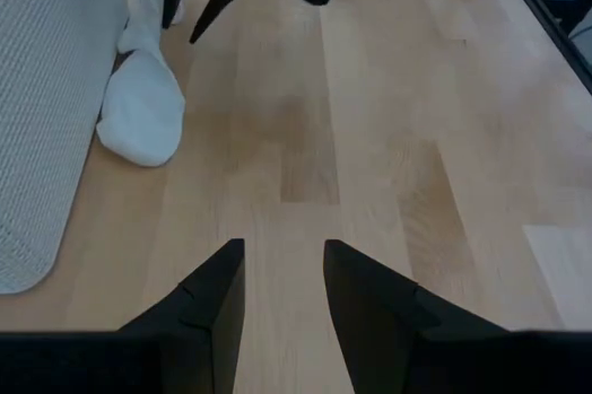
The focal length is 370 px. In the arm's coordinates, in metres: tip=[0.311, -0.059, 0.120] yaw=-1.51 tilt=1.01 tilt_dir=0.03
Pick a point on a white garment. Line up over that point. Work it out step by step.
White garment: pixel (142, 107)
Going straight down, the gripper lands at: (260, 361)
Gap right in the image ≈ -0.096 m
Gap up in the image ≈ 0.185 m
Image right, in the arm's axes = (cos(yaw), sin(yaw)) = (cos(-1.51), sin(-1.51)) = (0.061, -0.998)
Image up, in the arm's axes = (-sin(yaw), cos(yaw)) = (0.998, 0.061)
Move = gap right * image right + gap up * image up = -0.096 * (0.061, -0.998) + 0.185 * (0.998, 0.061) = (0.179, 0.107) m
Goal = tip + move = (0.311, -0.059) + (0.179, 0.107) = (0.490, 0.048) m
Length of the move = sqrt(0.179^2 + 0.107^2) = 0.209 m
Lined up to begin with (within 0.02 m)? 0.209 >= 0.02, so no
